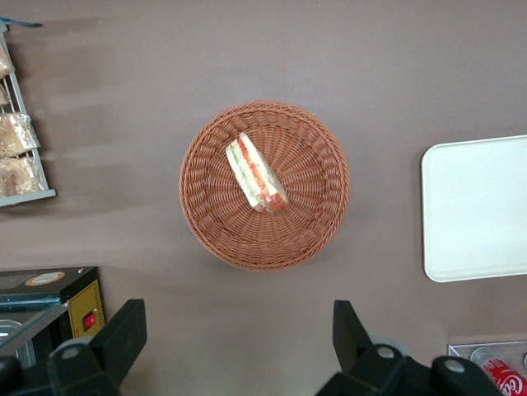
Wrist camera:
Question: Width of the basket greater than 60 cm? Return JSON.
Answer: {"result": false}

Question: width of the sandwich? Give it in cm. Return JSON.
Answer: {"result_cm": 5.4}

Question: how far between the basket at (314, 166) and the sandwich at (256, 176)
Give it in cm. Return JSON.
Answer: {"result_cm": 13.8}

